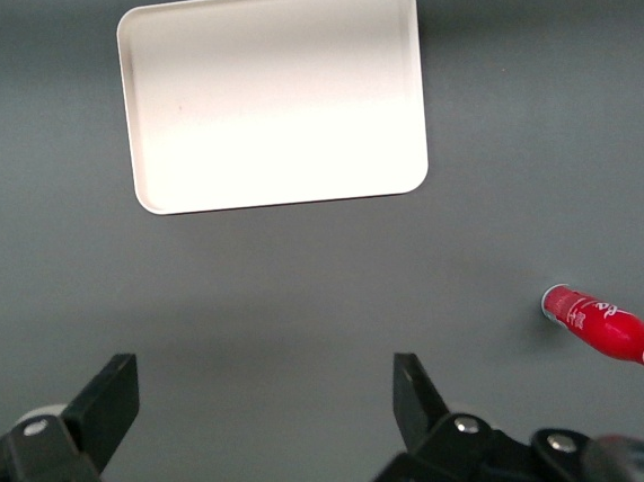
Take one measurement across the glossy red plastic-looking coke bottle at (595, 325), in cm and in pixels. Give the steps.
Real size ≈ 4.7 cm
Edge pixels: (587, 342), (607, 303)
Size in the image = √((607 - 587)² + (342 - 303)²) = 44 px
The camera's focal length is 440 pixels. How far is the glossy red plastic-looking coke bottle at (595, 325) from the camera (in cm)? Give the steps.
Distance from the camera = focal length × real size / size in the image = 440 × 4.7 / 44 = 47.0 cm
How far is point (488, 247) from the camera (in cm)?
55.5
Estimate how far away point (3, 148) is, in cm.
57.6
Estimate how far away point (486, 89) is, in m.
0.538
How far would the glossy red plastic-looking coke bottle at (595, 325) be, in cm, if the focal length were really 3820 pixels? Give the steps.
Distance from the camera = focal length × real size / size in the image = 3820 × 4.7 / 44 = 408.0 cm
